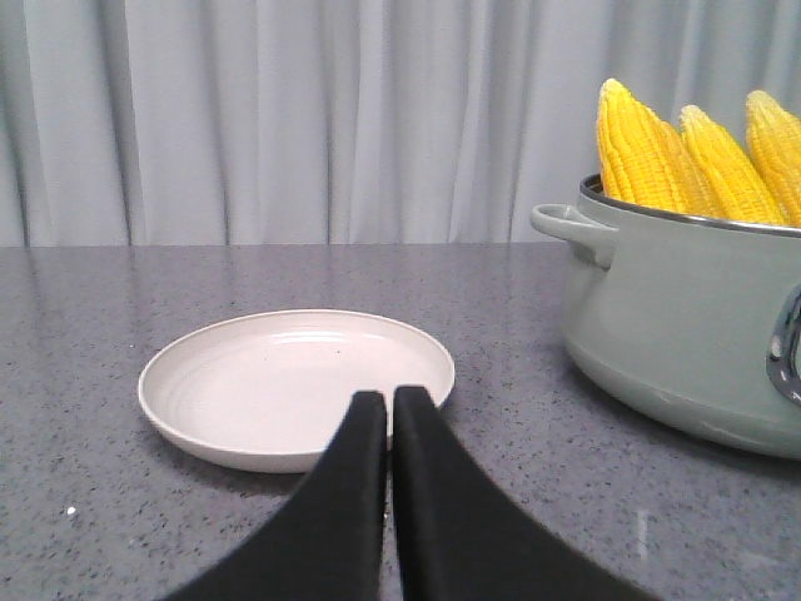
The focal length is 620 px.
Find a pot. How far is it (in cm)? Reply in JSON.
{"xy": [682, 316], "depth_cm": 33.4}
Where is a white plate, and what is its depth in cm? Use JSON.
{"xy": [252, 393], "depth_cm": 40.0}
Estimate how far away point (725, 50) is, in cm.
78.9
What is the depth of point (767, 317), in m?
0.307
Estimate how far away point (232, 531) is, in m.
0.290
